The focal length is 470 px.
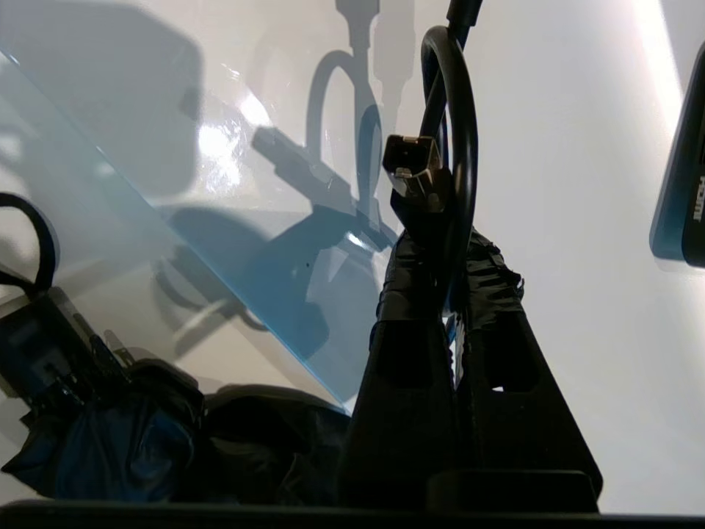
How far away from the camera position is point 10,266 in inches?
9.58

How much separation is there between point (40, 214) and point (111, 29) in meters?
0.095

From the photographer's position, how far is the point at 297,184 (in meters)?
0.250

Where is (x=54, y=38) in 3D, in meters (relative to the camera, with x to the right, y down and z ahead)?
(-0.127, -0.097, 0.214)

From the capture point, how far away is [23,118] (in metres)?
0.229

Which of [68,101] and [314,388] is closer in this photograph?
[68,101]

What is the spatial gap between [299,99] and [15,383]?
187mm

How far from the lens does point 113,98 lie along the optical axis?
225 mm

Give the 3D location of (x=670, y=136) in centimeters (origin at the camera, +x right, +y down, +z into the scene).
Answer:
(15.3, -6.2, 21.1)

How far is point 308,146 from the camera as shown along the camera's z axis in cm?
24.4

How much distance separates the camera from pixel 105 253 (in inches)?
10.08

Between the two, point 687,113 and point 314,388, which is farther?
point 314,388

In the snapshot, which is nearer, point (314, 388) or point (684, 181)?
point (684, 181)

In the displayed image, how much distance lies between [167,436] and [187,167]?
5.28 inches

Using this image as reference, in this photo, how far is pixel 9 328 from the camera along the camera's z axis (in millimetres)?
231

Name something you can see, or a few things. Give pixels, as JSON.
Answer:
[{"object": "dangling cable", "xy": [451, 139]}]

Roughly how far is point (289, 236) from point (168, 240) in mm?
65

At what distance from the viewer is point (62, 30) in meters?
0.212
